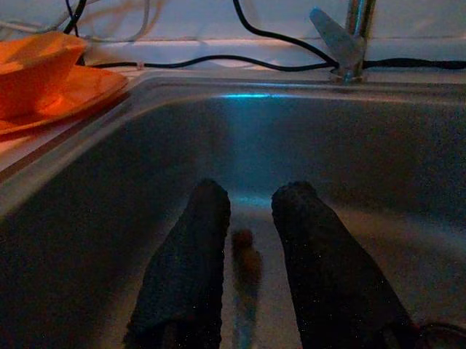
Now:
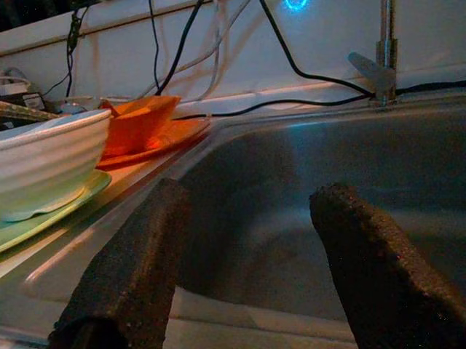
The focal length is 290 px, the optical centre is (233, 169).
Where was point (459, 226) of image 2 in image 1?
[399, 228]
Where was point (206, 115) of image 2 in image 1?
[137, 64]
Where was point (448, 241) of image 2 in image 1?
[384, 243]
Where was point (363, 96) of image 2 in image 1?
[326, 64]
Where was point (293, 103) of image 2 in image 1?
[244, 62]
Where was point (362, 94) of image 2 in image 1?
[324, 61]
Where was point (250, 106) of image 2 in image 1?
[192, 59]
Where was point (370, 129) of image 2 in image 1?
[325, 111]
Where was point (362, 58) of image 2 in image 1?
[328, 19]
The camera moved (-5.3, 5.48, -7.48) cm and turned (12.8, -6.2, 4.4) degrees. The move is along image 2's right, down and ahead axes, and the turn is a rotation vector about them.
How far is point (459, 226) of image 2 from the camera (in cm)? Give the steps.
Match in image 1: (399, 228)
Lens distortion: small
Corrected for the turn = (399, 228) rotated by (-12.8, 6.2, -4.4) degrees = (466, 291)
Parallax in y = 291 − 226 = 65 px
Pixels from centre = 291 − 169 = 122 px
Depth = (focal length × move down − pixels from centre × move ahead) / parallax = (290 × 5.48 − 122 × (-7.48)) / 65 = (1589.2 − (-912.56)) / 65 = 2501.76 / 65 = 38.5 cm
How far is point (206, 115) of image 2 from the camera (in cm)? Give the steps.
Match in image 1: (137, 64)
Lens distortion: small
Corrected for the turn = (137, 64) rotated by (-12.8, 6.2, -4.4) degrees = (170, 141)
Parallax in x = 170 − 206 = -36 px
Pixels from centre = 170 − 233 = -63 px
Depth = (focal length × move right − pixels from centre × move ahead) / parallax = (290 × (-5.3) − (-63) × (-7.48)) / (-36) = (-1537 − 471.24) / (-36) = -2008.24 / (-36) = 55.8 cm
